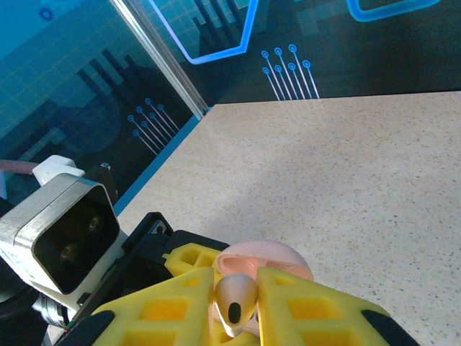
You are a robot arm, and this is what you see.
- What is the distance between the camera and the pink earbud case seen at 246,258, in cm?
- 13.4cm
